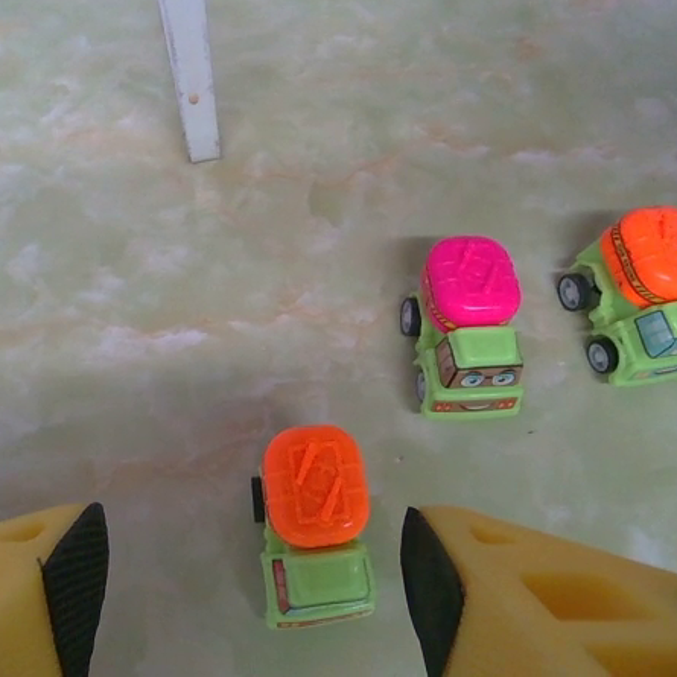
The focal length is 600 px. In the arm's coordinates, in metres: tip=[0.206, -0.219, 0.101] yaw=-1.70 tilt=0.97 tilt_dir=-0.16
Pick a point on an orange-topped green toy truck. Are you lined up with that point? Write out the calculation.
Orange-topped green toy truck: at (314, 525)
Going straight down, the gripper lands at: (245, 546)
Error right in the image ~ 0.016 m
Error up in the image ~ 0.002 m
Image right, in the arm's axes = (cos(yaw), sin(yaw)) = (cos(-1.70), sin(-1.70)) = (-0.129, -0.992)
Image up, in the arm's axes = (-sin(yaw), cos(yaw)) = (0.992, -0.129)
Move = error right * image right + error up * image up = 0.016 * (-0.129, -0.992) + 0.002 * (0.992, -0.129) = (0.000, -0.016) m
Goal = tip + move = (0.206, -0.219) + (0.000, -0.016) = (0.206, -0.235) m
Length of the move = sqrt(0.000**2 + (-0.016)**2) = 0.016 m
Lined up (within 0.02 m)? 0.016 < 0.02, so yes
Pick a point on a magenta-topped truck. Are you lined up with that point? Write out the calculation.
Magenta-topped truck: at (470, 320)
Going straight down, the gripper lands at: (245, 546)
Error right in the image ~ 0.062 m
Error up in the image ~ 0.057 m
Image right, in the arm's axes = (cos(yaw), sin(yaw)) = (cos(-1.70), sin(-1.70)) = (-0.129, -0.992)
Image up, in the arm's axes = (-sin(yaw), cos(yaw)) = (0.992, -0.129)
Move = error right * image right + error up * image up = 0.062 * (-0.129, -0.992) + 0.057 * (0.992, -0.129) = (0.049, -0.069) m
Goal = tip + move = (0.206, -0.219) + (0.049, -0.069) = (0.255, -0.288) m
Length of the move = sqrt(0.049**2 + (-0.069)**2) = 0.085 m
Lined up (within 0.02 m)? 0.085 >= 0.02, so no
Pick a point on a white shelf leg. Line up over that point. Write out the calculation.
White shelf leg: at (184, 54)
Going straight down, the gripper lands at: (245, 546)
Error right in the image ~ -0.021 m
Error up in the image ~ 0.133 m
Image right, in the arm's axes = (cos(yaw), sin(yaw)) = (cos(-1.70), sin(-1.70)) = (-0.129, -0.992)
Image up, in the arm's axes = (-sin(yaw), cos(yaw)) = (0.992, -0.129)
Move = error right * image right + error up * image up = -0.021 * (-0.129, -0.992) + 0.133 * (0.992, -0.129) = (0.135, 0.004) m
Goal = tip + move = (0.206, -0.219) + (0.135, 0.004) = (0.341, -0.215) m
Length of the move = sqrt(0.135**2 + 0.004**2) = 0.135 m
Lined up to begin with (within 0.02 m)? 0.135 >= 0.02, so no
